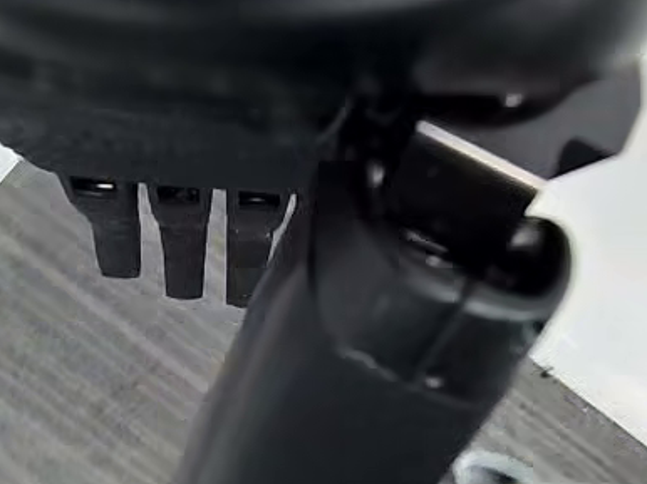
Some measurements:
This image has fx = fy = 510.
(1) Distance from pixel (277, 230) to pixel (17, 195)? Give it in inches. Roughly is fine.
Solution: 25 inches
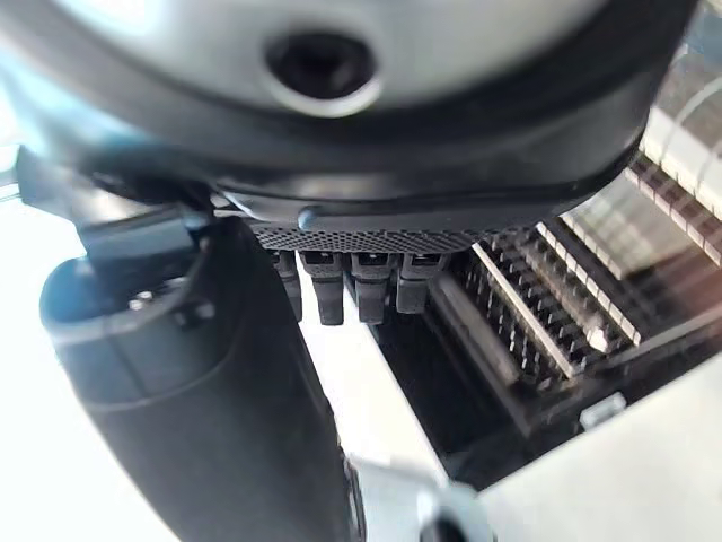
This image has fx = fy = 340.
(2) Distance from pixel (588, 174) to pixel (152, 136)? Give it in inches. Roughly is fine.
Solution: 3 inches
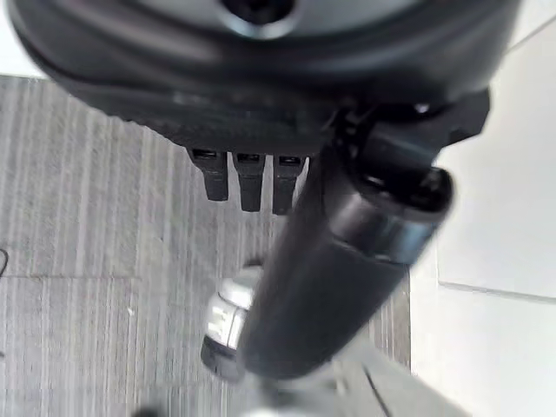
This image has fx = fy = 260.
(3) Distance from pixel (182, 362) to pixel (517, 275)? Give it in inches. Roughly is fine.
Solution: 26 inches
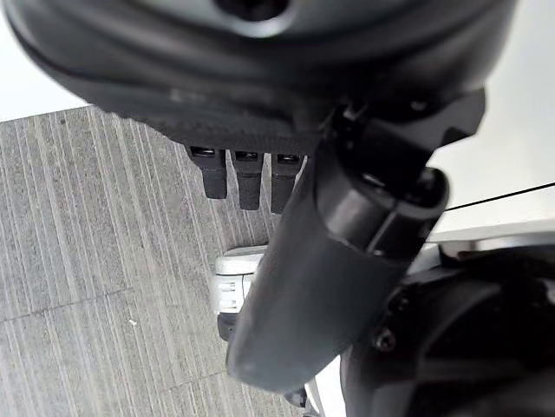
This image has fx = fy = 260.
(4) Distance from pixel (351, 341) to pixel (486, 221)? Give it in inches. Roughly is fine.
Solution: 18 inches
